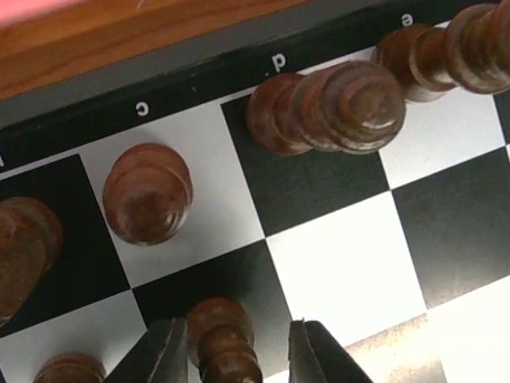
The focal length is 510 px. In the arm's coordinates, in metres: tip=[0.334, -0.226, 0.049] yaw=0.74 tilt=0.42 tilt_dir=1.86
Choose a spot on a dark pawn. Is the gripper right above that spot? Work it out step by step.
Dark pawn: pixel (219, 327)
Where the gripper would land: (240, 351)
Error right in the image ≈ -0.003 m
Error up in the image ≈ 0.001 m
Image right, in the arm's axes = (cos(yaw), sin(yaw)) = (cos(0.74), sin(0.74)) = (0.738, 0.674)
Image up, in the arm's axes = (-sin(yaw), cos(yaw)) = (-0.674, 0.738)
Move = error right × image right + error up × image up = -0.003 × (0.738, 0.674) + 0.001 × (-0.674, 0.738) = (-0.003, -0.001) m
New position = tip + move = (0.334, -0.226) + (-0.003, -0.001) = (0.331, -0.227) m
Length of the move = √((-0.003)² + (-0.001)²) = 0.003 m
Lined up (within 0.02 m)? 0.003 < 0.02, so yes
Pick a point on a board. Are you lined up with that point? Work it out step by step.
Board: pixel (476, 257)
Where the gripper would land: (240, 351)
Error right in the image ≈ 0.062 m
Error up in the image ≈ 0.010 m
Image right, in the arm's axes = (cos(yaw), sin(yaw)) = (cos(0.74), sin(0.74)) = (0.738, 0.674)
Image up, in the arm's axes = (-sin(yaw), cos(yaw)) = (-0.674, 0.738)
Move = error right × image right + error up × image up = 0.062 × (0.738, 0.674) + 0.010 × (-0.674, 0.738) = (0.039, 0.049) m
New position = tip + move = (0.334, -0.226) + (0.039, 0.049) = (0.373, -0.177) m
Length of the move = √(0.039² + 0.049²) = 0.063 m
Lined up (within 0.02 m)? 0.063 ≥ 0.02, so no
